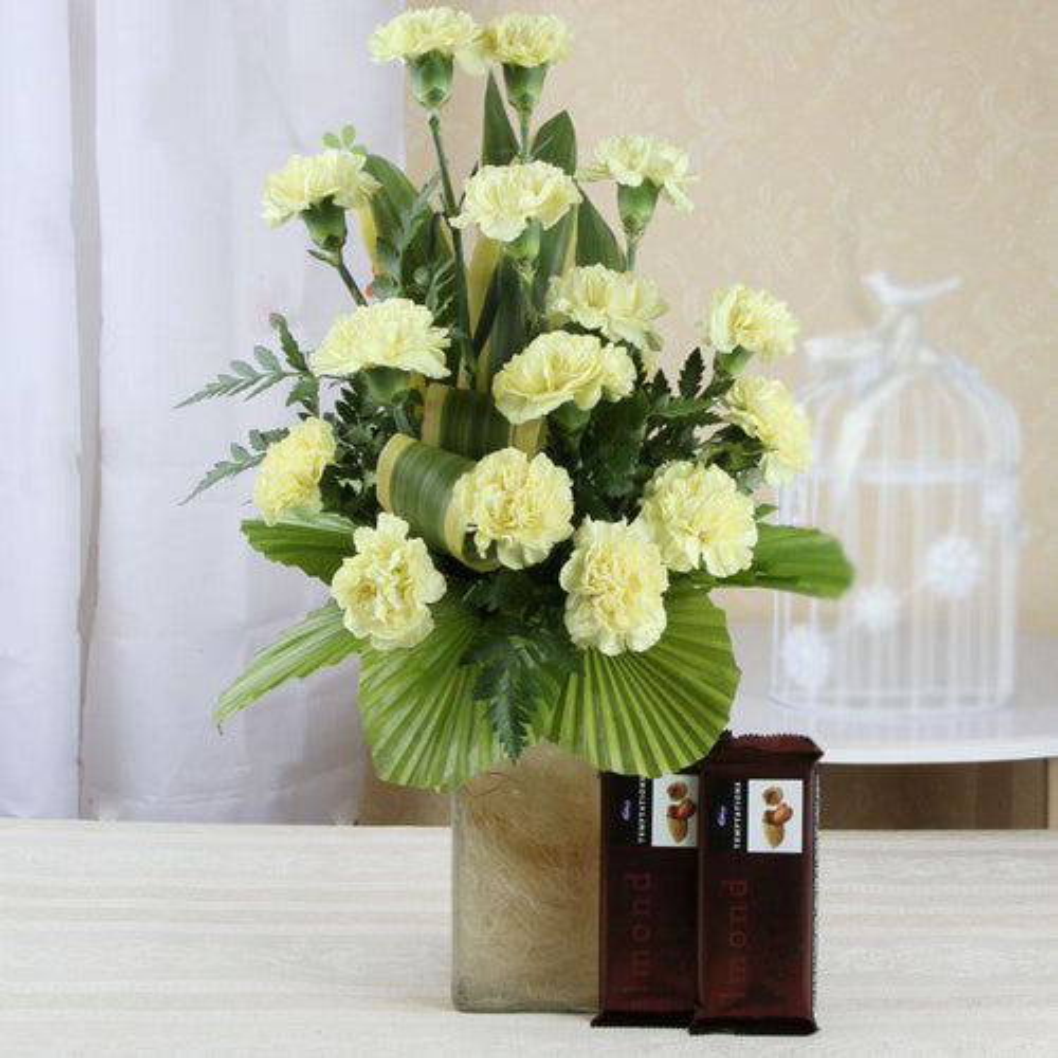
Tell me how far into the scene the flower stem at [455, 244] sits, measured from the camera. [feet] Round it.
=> 4 feet
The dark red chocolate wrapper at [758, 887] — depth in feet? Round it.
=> 4 feet
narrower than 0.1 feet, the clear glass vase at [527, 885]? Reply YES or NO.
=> NO
